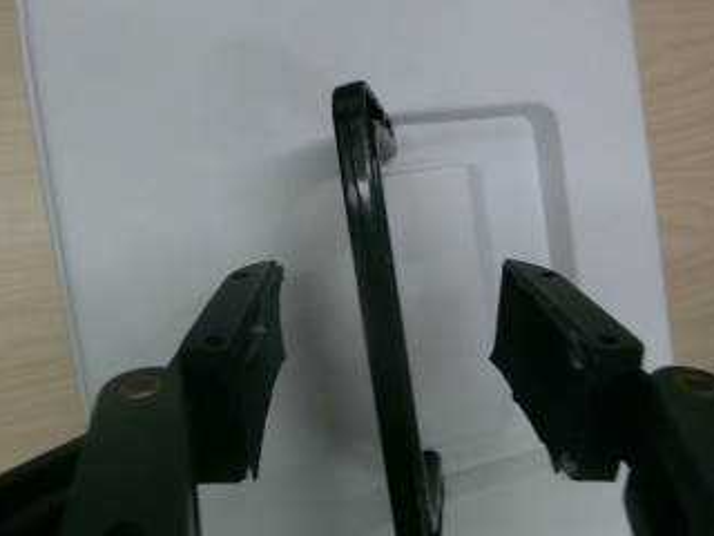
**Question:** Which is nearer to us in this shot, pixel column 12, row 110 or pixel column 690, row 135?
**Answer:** pixel column 12, row 110

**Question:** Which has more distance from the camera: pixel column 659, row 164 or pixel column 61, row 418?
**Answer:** pixel column 659, row 164

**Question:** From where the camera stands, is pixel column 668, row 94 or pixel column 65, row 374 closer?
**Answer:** pixel column 65, row 374

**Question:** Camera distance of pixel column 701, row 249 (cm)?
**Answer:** roughly 33.9 centimeters

